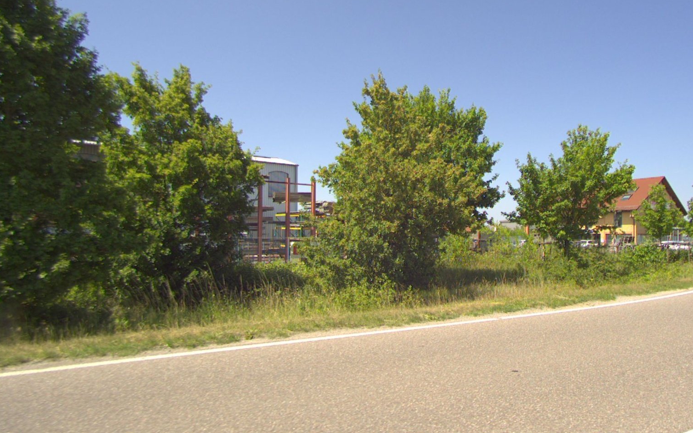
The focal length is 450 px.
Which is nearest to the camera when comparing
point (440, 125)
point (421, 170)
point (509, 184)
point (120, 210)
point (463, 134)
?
point (120, 210)

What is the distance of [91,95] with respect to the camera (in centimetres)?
736

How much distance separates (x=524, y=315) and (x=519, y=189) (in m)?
14.1

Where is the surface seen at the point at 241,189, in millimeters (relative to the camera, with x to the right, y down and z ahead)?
(-3547, -879, 15660)

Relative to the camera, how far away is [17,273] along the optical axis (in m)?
7.04

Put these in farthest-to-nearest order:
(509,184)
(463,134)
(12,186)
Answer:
(509,184)
(463,134)
(12,186)

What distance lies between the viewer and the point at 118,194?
755 centimetres

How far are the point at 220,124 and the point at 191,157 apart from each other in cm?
247

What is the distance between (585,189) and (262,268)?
1282 centimetres

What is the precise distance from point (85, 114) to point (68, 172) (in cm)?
94

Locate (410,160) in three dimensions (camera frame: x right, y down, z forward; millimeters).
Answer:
(1769, -1483, 12327)

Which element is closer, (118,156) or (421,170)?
(421,170)

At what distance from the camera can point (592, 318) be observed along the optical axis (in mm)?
7232

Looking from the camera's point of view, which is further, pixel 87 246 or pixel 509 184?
pixel 509 184

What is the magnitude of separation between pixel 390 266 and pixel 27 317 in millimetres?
8521

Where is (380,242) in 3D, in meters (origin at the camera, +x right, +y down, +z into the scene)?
(0.92, 0.68, 12.02)

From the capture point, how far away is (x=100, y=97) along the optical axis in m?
7.42

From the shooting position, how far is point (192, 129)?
14483 mm

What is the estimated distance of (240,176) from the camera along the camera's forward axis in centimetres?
1520

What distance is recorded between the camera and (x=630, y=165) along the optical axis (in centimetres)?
1772

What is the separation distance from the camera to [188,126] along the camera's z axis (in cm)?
1583

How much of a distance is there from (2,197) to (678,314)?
10.9m

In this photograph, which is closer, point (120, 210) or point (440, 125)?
point (120, 210)
